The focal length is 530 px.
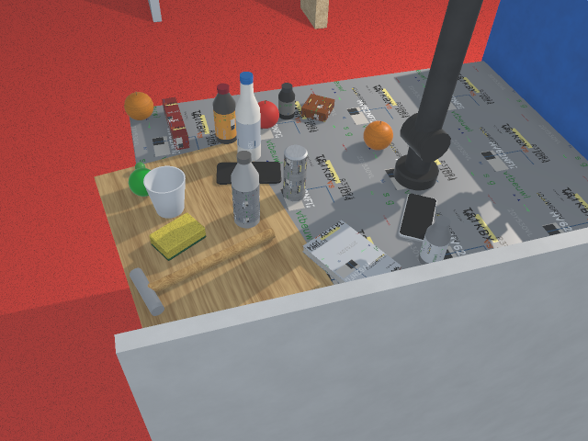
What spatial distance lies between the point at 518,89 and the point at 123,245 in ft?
4.03

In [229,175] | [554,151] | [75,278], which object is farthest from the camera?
[75,278]

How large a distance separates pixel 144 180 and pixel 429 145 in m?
0.64

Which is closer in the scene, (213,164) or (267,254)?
(267,254)

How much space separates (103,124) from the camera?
2.63 meters

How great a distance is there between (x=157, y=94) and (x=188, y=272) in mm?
1976

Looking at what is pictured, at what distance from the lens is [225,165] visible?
4.367 feet

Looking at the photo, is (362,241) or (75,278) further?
(75,278)

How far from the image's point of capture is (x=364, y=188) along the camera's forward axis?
4.267 ft

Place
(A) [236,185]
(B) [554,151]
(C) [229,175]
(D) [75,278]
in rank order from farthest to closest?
(D) [75,278]
(B) [554,151]
(C) [229,175]
(A) [236,185]

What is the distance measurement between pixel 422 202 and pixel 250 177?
1.402ft

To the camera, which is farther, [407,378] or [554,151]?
[554,151]

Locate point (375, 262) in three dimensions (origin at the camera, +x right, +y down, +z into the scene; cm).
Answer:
(17.0, 8.8, 111.5)

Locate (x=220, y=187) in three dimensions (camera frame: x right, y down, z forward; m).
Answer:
(-0.176, -0.079, 1.287)

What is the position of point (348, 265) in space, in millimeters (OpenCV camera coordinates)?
(114, 94, 1106)

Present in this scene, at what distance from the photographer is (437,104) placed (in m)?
1.15

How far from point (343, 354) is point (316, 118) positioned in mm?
981

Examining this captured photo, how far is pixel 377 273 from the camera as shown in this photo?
1.09m

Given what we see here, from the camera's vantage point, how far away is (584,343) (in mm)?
816

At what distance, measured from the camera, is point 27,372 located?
170.8 centimetres

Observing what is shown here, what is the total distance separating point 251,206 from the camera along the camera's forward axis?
115.1cm

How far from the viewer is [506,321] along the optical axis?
67.5cm

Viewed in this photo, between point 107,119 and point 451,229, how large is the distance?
200.1 centimetres
